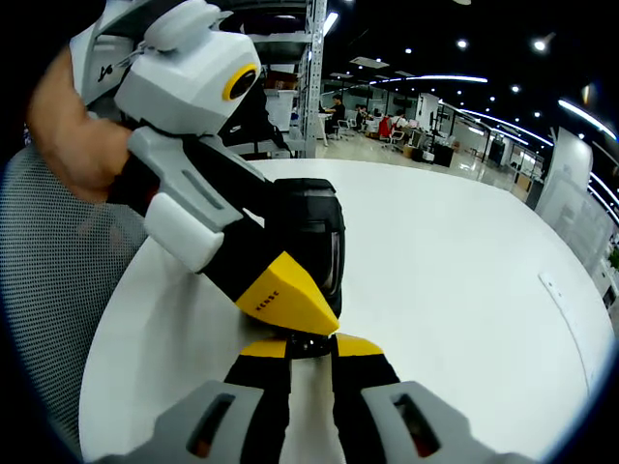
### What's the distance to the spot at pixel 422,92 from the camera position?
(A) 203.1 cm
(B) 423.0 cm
B

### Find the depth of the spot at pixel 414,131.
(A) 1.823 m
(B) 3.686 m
B

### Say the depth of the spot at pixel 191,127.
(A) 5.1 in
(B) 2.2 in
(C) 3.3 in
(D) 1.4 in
C

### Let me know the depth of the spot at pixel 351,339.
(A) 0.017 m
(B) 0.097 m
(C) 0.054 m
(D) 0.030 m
B

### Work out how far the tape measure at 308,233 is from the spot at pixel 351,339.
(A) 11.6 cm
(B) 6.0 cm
B

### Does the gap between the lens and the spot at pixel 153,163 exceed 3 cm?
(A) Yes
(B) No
A

